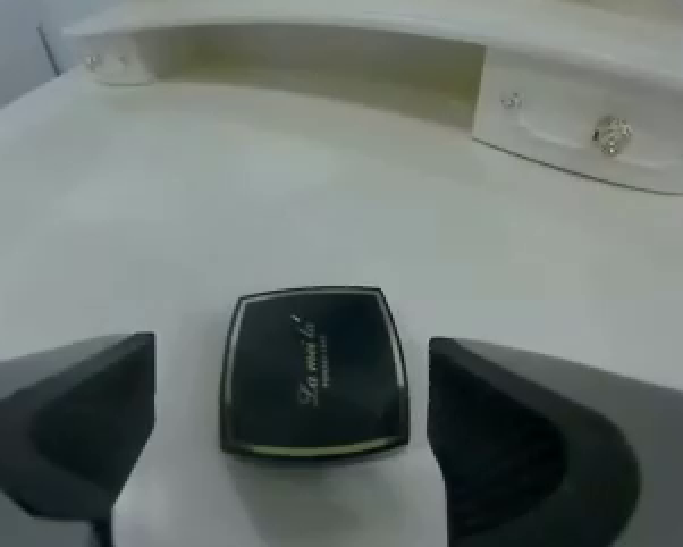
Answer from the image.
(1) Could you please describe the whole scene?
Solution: A dark, rounded-square case with lettering on its lid lies on a glossy white surface, between the two dark jaws of a gripper. Behind it is a raised white shelf with an open space beneath it and small drawers fitted with sparkly knobs.
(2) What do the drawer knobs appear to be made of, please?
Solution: Clear glass or crystal-like plastic
(3) I need the actual distance from the black makeup compact seen at (318, 373) to the surface at (5, 144), not the on-screen one. (in cm) Leave out the unit.
Solution: 47.3
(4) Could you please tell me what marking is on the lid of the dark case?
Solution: Light-coloured, script-style lettering
